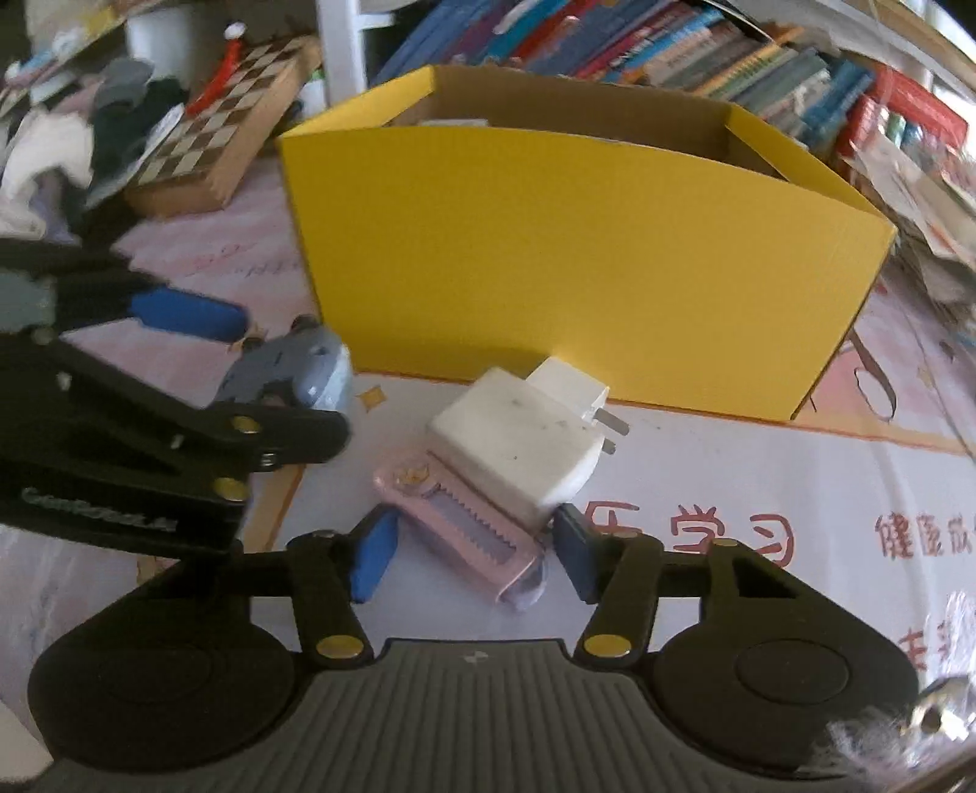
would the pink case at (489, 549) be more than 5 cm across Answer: nope
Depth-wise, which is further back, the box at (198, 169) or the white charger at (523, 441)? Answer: the box
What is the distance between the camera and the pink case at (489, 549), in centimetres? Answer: 14.3 cm
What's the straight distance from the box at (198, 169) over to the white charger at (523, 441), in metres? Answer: 0.413 m
